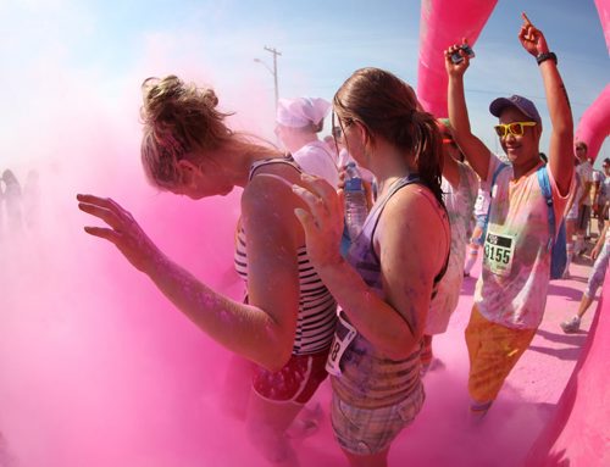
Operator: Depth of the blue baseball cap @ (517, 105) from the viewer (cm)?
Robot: 232.8 centimetres
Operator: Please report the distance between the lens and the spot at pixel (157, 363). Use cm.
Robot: 214.9 centimetres
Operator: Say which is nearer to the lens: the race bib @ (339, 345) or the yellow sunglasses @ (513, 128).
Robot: the race bib
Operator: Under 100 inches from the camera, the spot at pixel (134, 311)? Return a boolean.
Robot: true
